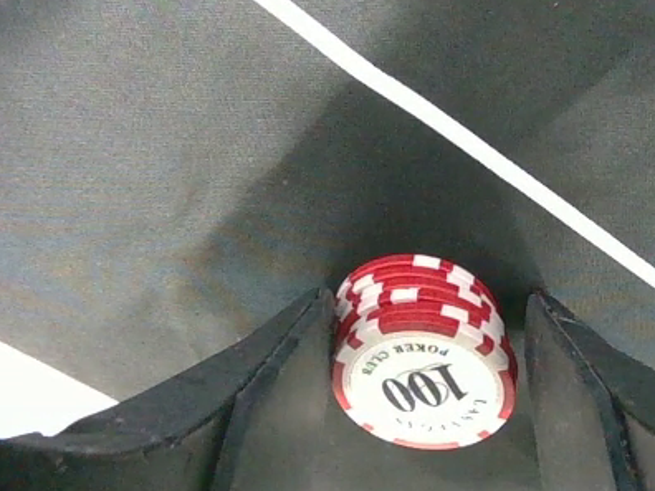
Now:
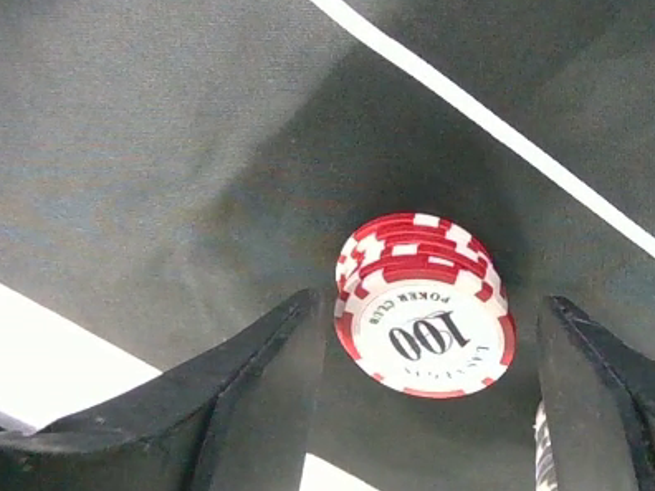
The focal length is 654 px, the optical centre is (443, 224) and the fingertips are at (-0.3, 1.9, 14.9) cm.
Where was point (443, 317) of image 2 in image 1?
[440, 369]
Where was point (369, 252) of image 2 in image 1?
[366, 294]
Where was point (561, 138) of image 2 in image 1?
[569, 176]
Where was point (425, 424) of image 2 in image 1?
[425, 469]
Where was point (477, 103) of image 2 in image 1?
[479, 141]
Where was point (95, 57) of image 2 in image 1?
[72, 96]
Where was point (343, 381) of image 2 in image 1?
[339, 426]
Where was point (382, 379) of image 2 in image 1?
[372, 429]
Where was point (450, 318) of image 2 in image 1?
[448, 370]
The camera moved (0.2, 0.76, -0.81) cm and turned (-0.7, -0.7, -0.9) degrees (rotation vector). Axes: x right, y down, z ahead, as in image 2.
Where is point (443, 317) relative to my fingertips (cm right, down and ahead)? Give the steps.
Match in image 1: (440, 369)
Lens distortion: small
Without the rotation = (440, 369) rotated by (0.7, 0.7, 0.9) degrees = (446, 361)
Shift in y = 361 - 317 = 44 px
Pixels from centre = 361 - 224 = 137 px
Depth = (focal length * move down - pixels from centre * move ahead) / shift = (654 * 0.76 - 137 * (-0.81)) / 44 = (497.04 - (-110.97)) / 44 = 608.01 / 44 = 13.8 cm
Right of the camera = (x - centre x) * depth / focal length = (443 - 443) * 13.8 / 654 = 0.0 cm
Down from the camera = (y - centre y) * depth / focal length = (317 - 224) * 13.8 / 654 = 2.0 cm
From the fingertips = (right, down, depth) - fingertips = (0.0, 2.0, 13.8) - (-0.3, 1.9, 14.9) = (0.3, 0.1, -1.1) cm
Between the fingers? yes
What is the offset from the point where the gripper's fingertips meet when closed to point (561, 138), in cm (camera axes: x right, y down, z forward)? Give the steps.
Match in image 1: (569, 176)
Lens distortion: small
Without the rotation = (569, 176) rotated by (0.7, 0.7, 0.9) degrees = (578, 170)
Shift in y = 170 - 138 = 32 px
Pixels from centre = 170 - 224 = -54 px
Depth = (focal length * move down - pixels from centre * move ahead) / shift = (654 * 0.76 - (-54) * (-0.81)) / 32 = (497.04 - 43.74) / 32 = 453.3 / 32 = 14.2 cm
Right of the camera = (x - centre x) * depth / focal length = (561 - 443) * 14.2 / 654 = 2.6 cm
Down from the camera = (y - centre y) * depth / focal length = (138 - 224) * 14.2 / 654 = -1.9 cm
From the fingertips = (right, down, depth) - fingertips = (2.6, -1.9, 14.2) - (-0.3, 1.9, 14.9) = (2.9, -3.8, -0.7) cm
Between the fingers? no
